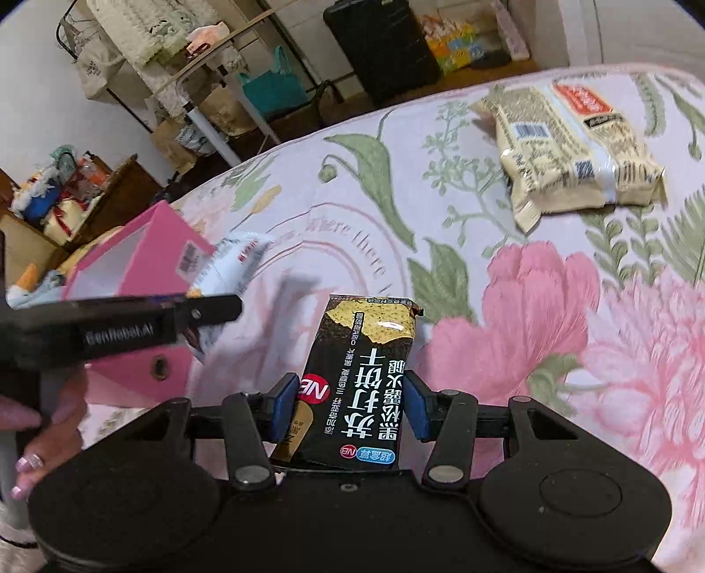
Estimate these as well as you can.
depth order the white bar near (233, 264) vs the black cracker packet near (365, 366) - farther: white bar
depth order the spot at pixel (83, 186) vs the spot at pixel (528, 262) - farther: spot at pixel (83, 186)
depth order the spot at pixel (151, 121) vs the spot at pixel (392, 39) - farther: spot at pixel (151, 121)
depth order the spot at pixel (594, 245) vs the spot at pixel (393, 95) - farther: spot at pixel (393, 95)
